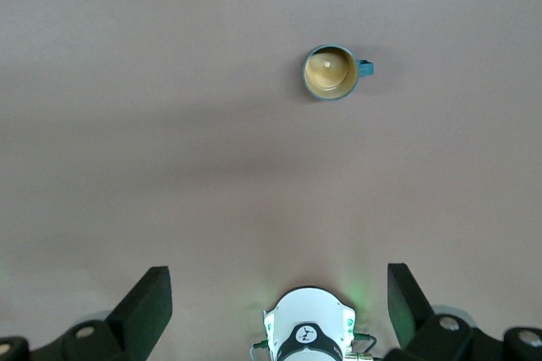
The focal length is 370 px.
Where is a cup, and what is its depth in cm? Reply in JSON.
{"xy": [334, 71], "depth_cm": 62.0}
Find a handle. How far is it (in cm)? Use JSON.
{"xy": [365, 66], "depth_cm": 59.1}
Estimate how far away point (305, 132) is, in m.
0.657
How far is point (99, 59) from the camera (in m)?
0.625
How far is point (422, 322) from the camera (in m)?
0.112
